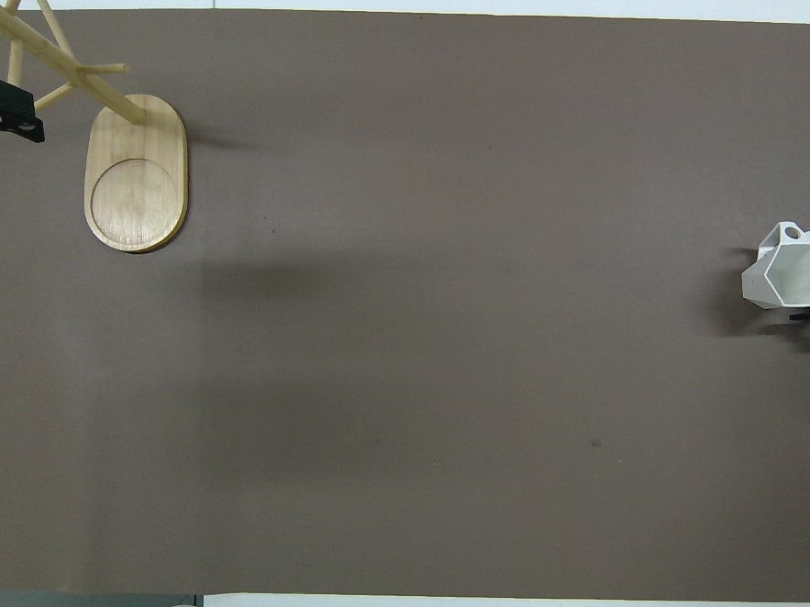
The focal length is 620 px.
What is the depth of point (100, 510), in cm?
81.3
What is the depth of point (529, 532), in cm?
82.5
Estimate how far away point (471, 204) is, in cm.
86.6
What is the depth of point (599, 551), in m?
0.822
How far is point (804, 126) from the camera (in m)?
0.879
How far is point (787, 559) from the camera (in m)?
0.821
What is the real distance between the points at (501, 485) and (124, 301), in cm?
56.7
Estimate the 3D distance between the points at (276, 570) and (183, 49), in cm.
72.7
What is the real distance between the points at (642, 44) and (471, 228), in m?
0.358
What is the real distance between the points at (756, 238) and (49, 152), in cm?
98.5
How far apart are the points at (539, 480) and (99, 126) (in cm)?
77.8
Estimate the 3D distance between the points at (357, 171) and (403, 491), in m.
0.441
